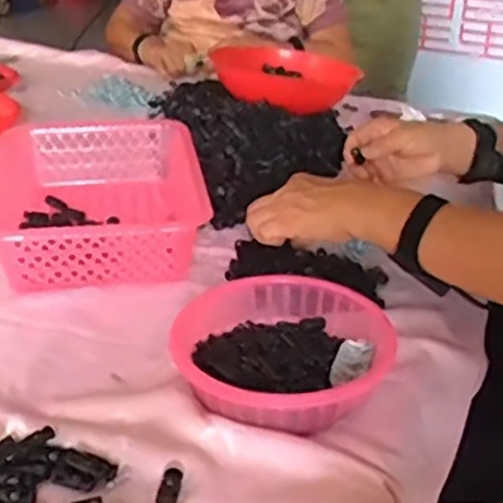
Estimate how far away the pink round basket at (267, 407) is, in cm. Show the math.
Edge pixels: (169, 351), (397, 351)
Real size: about 18.3 cm
Size in the image = 397 - 169 = 228 px
Focal length: about 750 px
Distance from the camera = focal length * real size / size in the image = 750 * 18.3 / 228 = 60.2 cm
